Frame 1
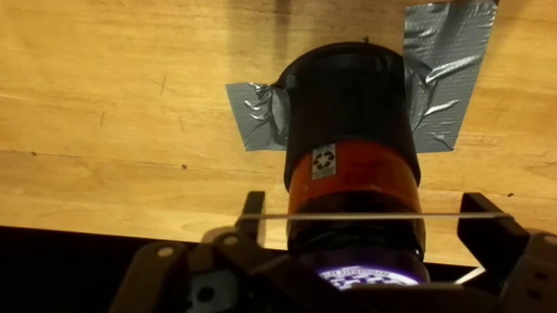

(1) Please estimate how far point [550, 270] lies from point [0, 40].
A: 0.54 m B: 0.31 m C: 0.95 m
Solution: B
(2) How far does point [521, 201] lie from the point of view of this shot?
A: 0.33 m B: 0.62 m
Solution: A
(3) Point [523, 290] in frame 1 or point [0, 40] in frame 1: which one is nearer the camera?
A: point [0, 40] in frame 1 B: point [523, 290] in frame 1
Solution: B
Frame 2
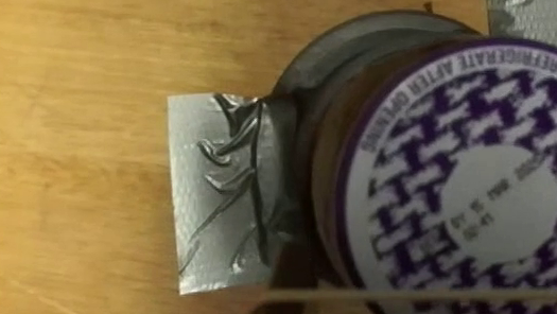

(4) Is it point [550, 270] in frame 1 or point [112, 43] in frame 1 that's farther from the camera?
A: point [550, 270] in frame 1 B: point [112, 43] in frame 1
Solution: B
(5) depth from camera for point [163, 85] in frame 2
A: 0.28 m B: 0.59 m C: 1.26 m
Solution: A
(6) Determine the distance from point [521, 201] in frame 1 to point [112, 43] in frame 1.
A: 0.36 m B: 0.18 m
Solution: A
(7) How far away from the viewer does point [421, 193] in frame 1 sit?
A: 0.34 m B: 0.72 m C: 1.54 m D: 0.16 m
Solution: A
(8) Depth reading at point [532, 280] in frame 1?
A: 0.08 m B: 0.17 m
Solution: A
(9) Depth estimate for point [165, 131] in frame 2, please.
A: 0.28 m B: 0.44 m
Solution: A
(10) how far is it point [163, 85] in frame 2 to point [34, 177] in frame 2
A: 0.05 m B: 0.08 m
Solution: A
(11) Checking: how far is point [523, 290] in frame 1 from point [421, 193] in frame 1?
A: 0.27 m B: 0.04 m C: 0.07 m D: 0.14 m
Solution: A
